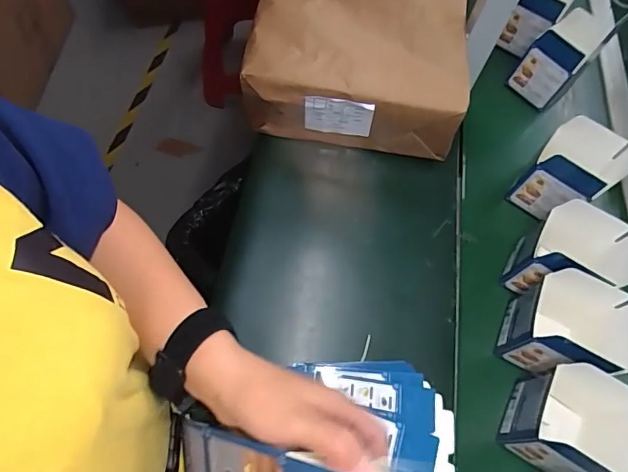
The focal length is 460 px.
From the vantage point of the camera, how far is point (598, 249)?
0.58m

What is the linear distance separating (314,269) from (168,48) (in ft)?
4.47

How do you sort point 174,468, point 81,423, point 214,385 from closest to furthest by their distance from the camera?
point 81,423, point 214,385, point 174,468

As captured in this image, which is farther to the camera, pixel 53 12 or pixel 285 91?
pixel 53 12

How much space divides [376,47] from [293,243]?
30.0cm

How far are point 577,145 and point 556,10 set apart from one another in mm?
239

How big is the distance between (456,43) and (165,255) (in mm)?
512

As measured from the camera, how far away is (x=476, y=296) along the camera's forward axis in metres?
0.63

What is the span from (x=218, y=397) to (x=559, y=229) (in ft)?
1.60

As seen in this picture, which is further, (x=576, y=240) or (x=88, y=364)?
(x=576, y=240)

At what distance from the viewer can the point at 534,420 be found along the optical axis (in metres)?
0.51

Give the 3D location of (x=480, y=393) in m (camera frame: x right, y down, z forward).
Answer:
(0.207, 0.195, 0.604)

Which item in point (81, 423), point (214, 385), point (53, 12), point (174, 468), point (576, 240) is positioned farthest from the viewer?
point (53, 12)

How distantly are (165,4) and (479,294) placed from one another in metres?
1.75

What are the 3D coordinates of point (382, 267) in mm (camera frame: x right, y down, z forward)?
(93, 41, 638)

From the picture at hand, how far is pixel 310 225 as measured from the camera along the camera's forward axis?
0.67 m

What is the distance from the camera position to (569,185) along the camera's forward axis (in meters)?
0.61

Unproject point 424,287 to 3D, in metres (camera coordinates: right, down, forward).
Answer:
(0.144, 0.067, 0.622)

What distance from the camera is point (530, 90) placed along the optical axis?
749 millimetres

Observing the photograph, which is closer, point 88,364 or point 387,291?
point 88,364

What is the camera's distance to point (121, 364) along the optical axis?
24.5cm

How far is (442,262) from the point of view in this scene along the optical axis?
64.1cm

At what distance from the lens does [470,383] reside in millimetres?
609
